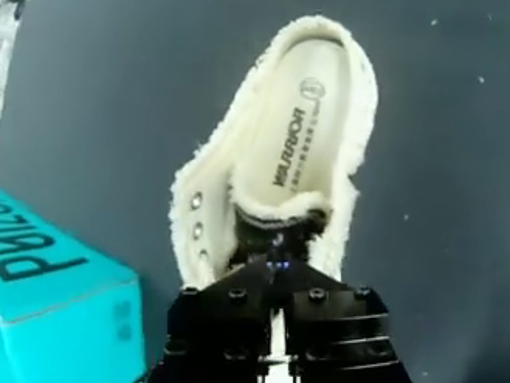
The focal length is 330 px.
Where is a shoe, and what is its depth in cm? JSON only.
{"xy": [317, 112], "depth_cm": 19.4}
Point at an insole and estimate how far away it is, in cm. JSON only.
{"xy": [303, 81], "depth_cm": 19.8}
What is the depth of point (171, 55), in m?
0.28
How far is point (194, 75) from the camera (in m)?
0.27
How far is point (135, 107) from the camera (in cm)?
29.7
